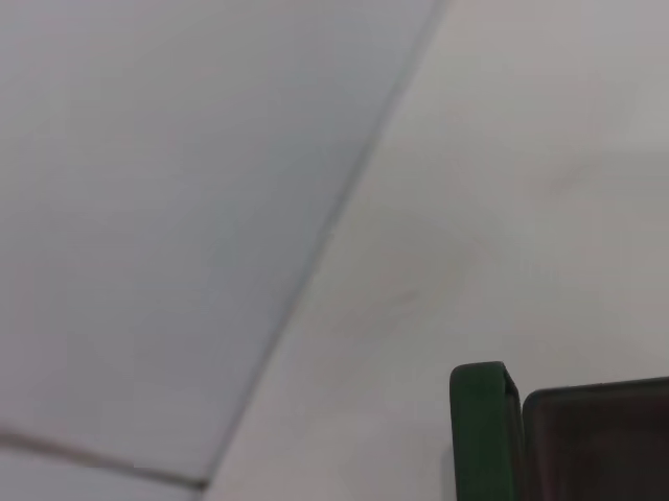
depth from camera for the surface at 524,205
=> 33 centimetres
What distance separates the surface at 640,357 from the camera?
=> 27 centimetres
is the surface at 608,116 closer than 25 centimetres to the camera
=> No
